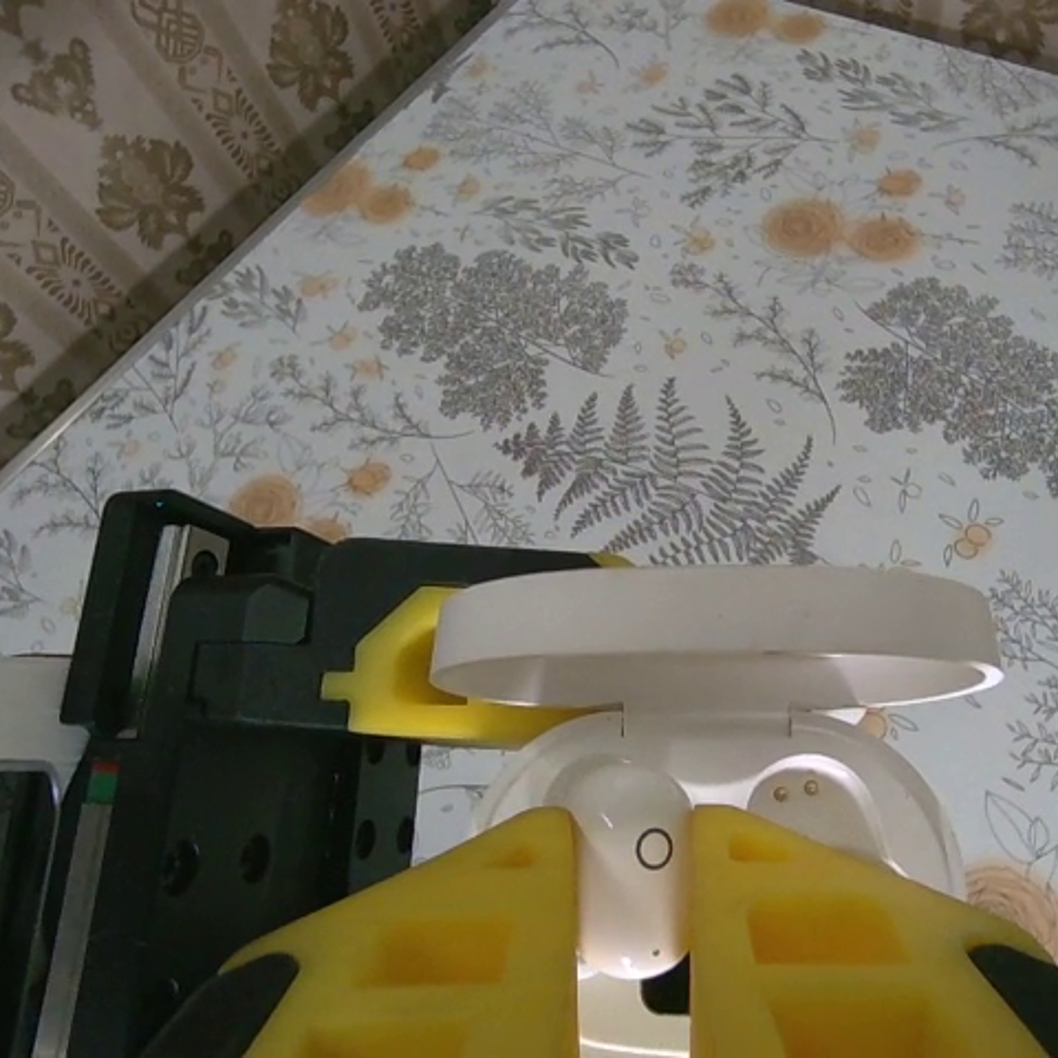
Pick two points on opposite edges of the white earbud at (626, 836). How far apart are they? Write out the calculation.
True size ≈ 2.3 cm
Endpoints: (609, 758), (656, 974)
Size in pixels = √((656 - 609)² + (974 - 758)²) = 221 px
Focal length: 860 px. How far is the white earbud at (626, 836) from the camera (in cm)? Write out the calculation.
Distance from the camera = focal length · true size / size in pixels = 860 · 2.3 / 221 = 9.0 cm
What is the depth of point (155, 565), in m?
0.12
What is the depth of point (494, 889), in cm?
7.3
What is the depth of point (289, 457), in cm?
43.1
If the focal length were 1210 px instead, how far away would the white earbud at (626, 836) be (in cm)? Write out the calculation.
Distance from the camera = focal length · true size / size in pixels = 1210 · 2.3 / 221 = 12.6 cm
